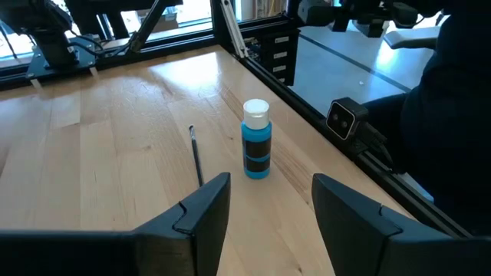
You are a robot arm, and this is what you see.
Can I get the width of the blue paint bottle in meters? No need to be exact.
About 0.03 m across.
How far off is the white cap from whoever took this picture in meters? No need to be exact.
Roughly 0.26 m from the viewpoint.
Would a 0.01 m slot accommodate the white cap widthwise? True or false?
False
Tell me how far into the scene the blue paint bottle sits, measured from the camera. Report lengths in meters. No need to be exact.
About 0.26 m from the camera.
